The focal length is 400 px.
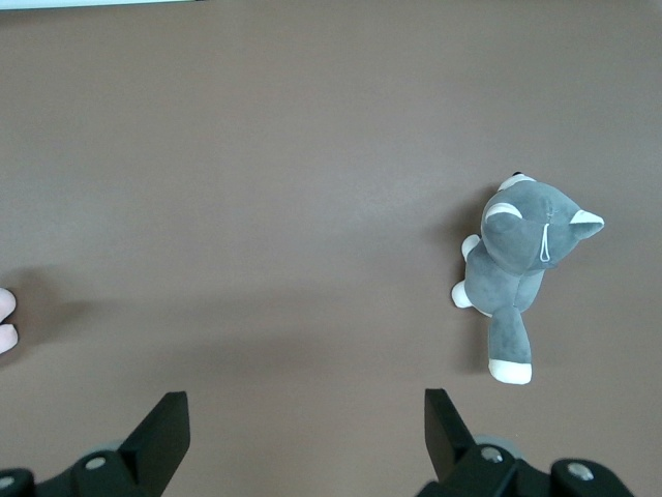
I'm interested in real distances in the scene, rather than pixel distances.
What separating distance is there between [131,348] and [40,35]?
49.3 cm

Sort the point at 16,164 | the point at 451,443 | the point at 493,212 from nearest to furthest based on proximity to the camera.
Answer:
the point at 451,443 → the point at 493,212 → the point at 16,164

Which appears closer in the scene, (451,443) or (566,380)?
(451,443)

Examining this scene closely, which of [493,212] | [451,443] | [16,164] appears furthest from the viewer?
[16,164]

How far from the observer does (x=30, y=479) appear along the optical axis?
0.10 m

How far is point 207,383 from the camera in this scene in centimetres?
62.0

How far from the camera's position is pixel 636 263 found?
62.0 cm

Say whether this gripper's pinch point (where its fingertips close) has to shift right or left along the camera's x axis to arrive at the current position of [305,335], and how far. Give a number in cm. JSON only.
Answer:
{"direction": "left", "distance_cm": 3.2}

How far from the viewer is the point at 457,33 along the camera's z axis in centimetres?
60.4

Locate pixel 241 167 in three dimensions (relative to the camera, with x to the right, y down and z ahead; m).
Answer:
(-0.140, -0.126, 0.607)

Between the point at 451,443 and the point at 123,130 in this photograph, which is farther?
the point at 123,130

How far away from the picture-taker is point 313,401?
24.54 inches

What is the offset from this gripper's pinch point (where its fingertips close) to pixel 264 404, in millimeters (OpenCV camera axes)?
(-97, 181, 459)

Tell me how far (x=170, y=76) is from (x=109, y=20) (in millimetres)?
125

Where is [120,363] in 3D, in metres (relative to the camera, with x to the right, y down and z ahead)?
(-0.330, 0.176, 0.616)

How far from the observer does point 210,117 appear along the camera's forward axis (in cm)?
60.4

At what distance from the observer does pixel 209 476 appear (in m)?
0.63

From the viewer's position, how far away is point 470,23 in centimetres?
60.4

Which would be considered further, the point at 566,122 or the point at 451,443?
the point at 566,122

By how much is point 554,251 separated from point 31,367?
2.516 feet

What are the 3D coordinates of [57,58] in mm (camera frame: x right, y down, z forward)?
(-418, -290, 600)

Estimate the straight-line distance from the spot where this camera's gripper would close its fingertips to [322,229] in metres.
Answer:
0.46

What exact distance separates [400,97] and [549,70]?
0.764ft

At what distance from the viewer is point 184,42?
23.66 inches

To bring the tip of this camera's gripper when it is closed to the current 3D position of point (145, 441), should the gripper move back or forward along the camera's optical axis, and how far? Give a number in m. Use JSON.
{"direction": "back", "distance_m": 0.049}

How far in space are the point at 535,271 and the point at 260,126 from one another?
436 mm

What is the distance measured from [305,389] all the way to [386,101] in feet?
1.51
